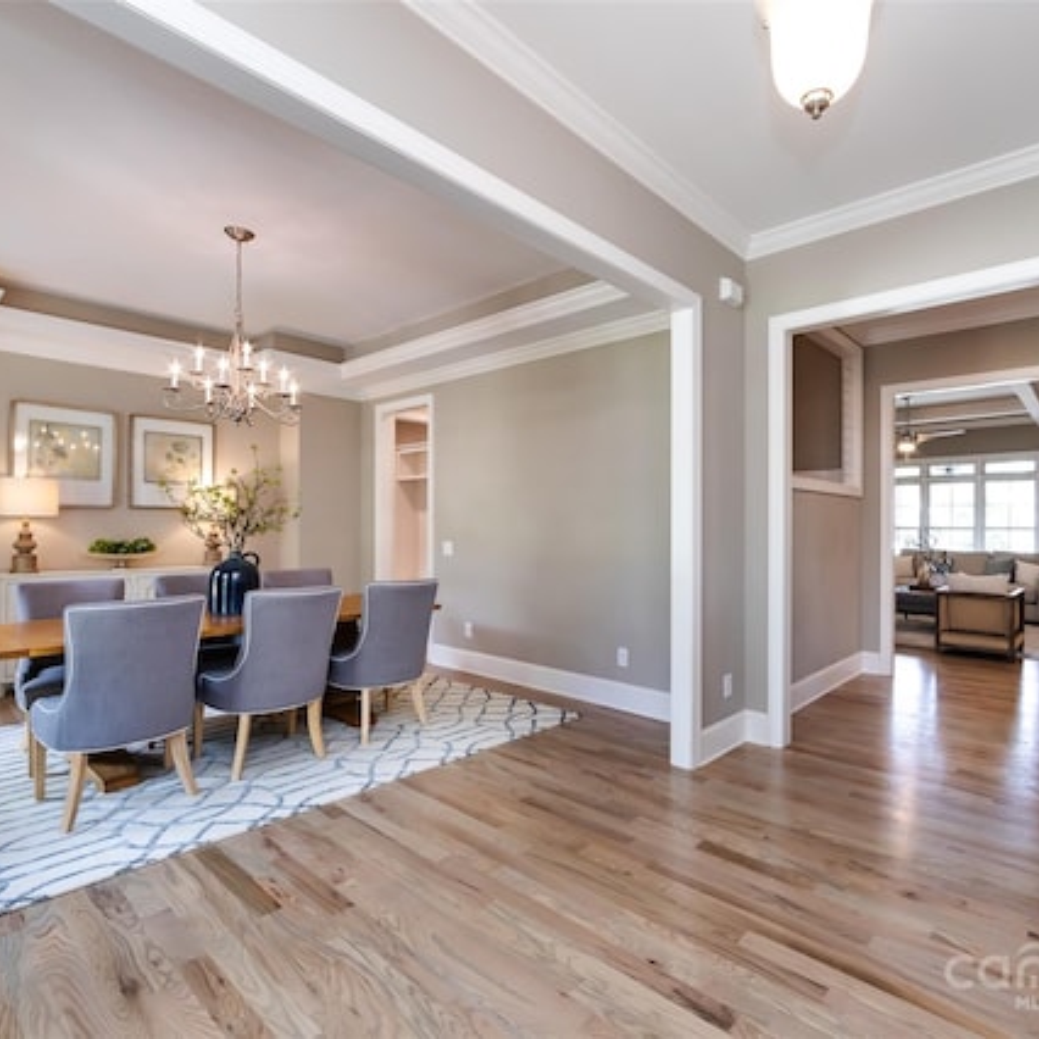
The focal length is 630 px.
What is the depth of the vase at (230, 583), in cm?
361.3
